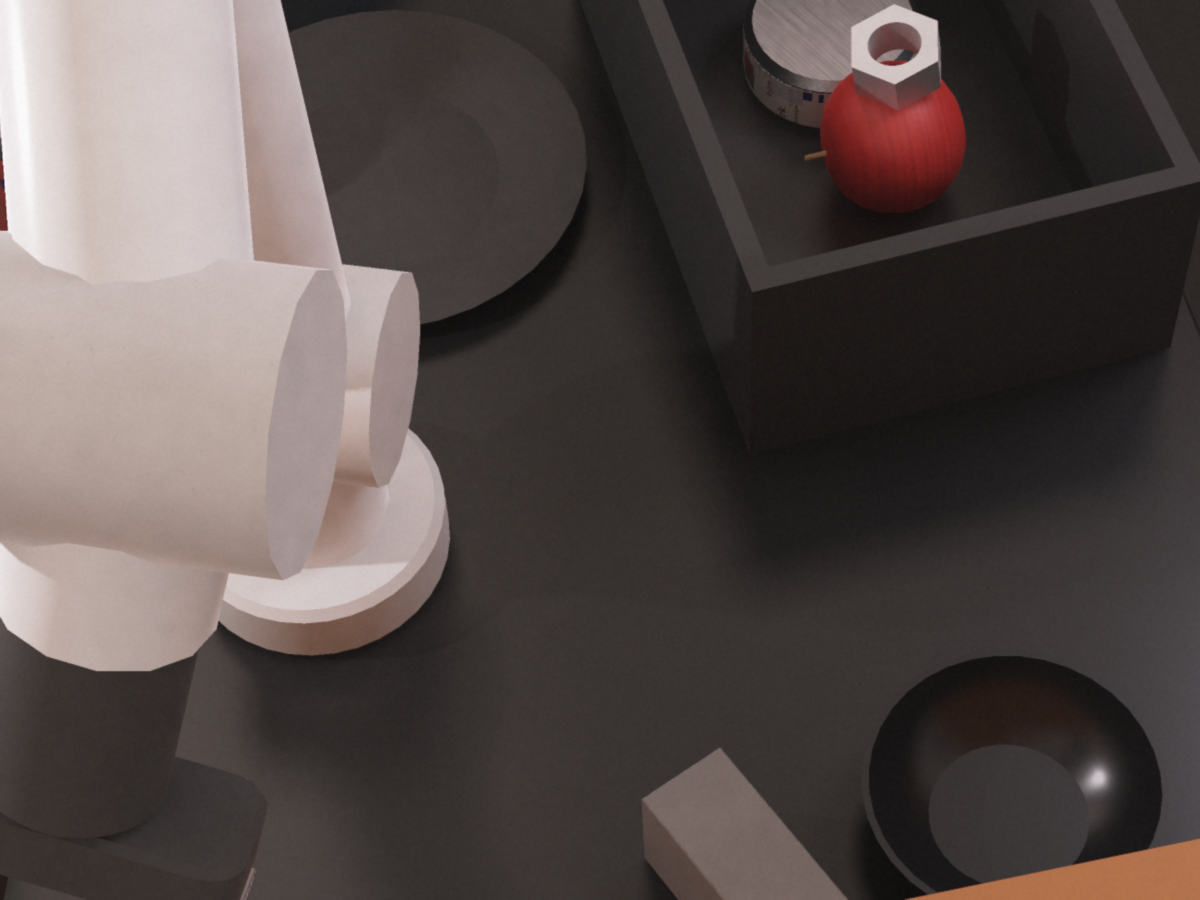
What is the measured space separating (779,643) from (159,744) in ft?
1.403

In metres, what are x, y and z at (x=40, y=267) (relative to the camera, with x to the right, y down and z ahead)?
(-0.151, -0.049, 0.764)

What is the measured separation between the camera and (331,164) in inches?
53.67

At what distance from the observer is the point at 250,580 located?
1198mm

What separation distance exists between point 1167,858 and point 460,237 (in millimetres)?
555

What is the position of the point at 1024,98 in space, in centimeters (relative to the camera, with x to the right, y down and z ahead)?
(20.5, -17.0, 137.2)

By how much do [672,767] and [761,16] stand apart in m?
0.387

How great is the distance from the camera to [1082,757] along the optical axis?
1.167m

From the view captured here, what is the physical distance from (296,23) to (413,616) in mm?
352

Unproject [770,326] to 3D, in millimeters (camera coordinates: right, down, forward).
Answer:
(71, -52, 1190)

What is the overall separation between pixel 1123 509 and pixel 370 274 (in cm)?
35.8

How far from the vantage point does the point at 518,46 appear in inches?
54.58

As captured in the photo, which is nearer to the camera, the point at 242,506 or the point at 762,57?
the point at 242,506

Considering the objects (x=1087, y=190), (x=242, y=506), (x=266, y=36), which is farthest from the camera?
(x=1087, y=190)

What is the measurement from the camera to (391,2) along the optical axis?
4.677 feet

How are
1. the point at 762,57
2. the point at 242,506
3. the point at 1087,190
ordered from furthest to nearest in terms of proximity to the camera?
1. the point at 762,57
2. the point at 1087,190
3. the point at 242,506

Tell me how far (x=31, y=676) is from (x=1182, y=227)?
0.597 metres

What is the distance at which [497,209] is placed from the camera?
4.403 ft

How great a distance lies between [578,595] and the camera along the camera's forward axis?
1229 millimetres

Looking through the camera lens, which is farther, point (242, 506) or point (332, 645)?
point (332, 645)

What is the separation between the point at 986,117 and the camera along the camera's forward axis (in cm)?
136.6

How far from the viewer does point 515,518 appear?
125.2 cm
